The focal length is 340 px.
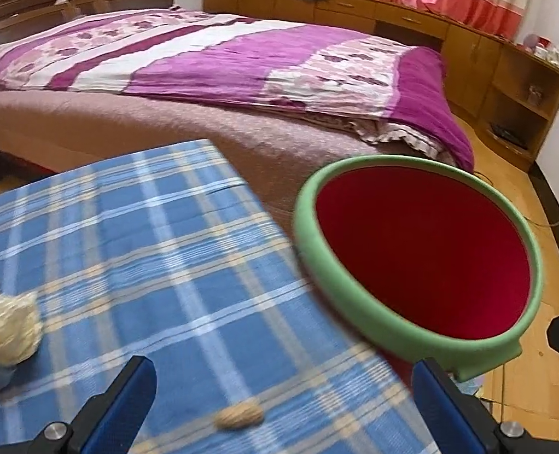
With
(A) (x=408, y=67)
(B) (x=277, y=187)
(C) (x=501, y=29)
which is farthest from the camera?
(C) (x=501, y=29)

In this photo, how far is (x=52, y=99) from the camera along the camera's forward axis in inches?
35.11

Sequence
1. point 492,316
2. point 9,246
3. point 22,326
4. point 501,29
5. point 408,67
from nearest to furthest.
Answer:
1. point 22,326
2. point 9,246
3. point 492,316
4. point 408,67
5. point 501,29

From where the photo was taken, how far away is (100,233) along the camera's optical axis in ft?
0.901

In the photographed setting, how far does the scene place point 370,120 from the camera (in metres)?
0.658

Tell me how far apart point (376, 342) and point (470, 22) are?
3283 mm

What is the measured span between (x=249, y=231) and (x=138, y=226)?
10.2 centimetres

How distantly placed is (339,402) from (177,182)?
265mm

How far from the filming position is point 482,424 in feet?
0.210

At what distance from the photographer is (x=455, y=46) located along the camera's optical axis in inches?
85.80

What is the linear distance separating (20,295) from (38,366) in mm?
76

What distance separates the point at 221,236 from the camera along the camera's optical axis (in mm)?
286

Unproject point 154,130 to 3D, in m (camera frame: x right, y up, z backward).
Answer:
(-0.305, 0.243, -0.766)

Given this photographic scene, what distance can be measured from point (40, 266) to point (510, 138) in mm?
2665

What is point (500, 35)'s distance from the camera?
2.196 m

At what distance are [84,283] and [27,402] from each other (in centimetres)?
10.6

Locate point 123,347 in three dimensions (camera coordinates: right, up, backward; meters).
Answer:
(-0.104, -0.077, -0.196)

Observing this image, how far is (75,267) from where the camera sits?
24.3cm

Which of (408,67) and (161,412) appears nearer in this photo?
(161,412)

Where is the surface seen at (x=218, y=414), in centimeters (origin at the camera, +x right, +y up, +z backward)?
(-3.5, -10.4, -16.5)

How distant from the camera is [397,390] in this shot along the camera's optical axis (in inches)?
7.46

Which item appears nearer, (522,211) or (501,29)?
(522,211)

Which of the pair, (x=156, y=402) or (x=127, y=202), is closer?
(x=156, y=402)
